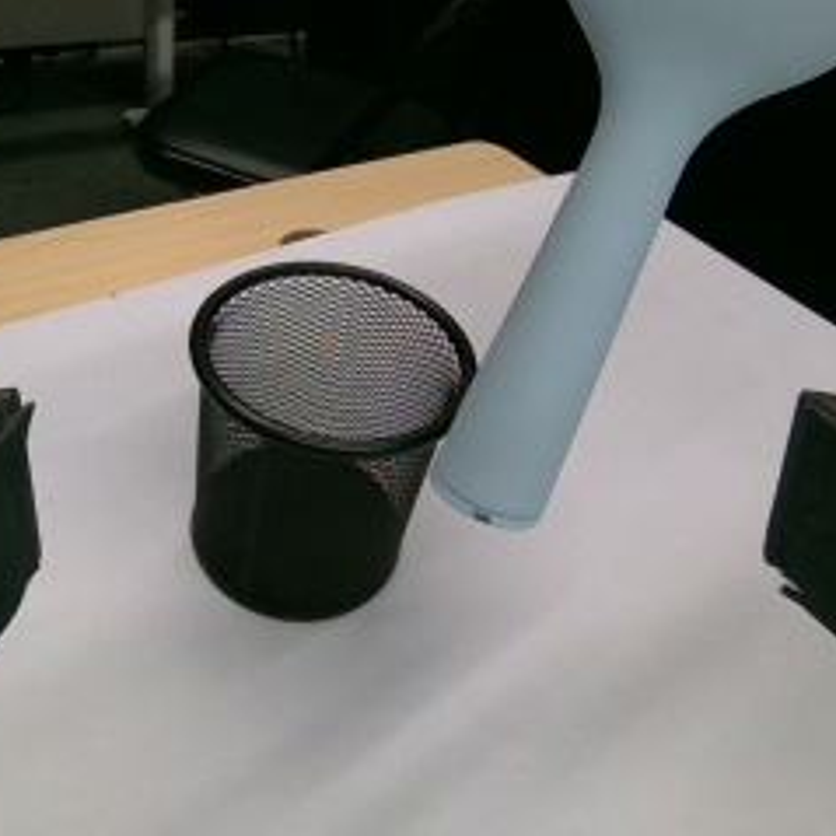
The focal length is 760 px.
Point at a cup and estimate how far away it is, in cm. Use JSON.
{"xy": [334, 365], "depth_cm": 28.4}
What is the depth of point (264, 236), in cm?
49.3
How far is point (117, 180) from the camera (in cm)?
168.4
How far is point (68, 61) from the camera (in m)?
2.043
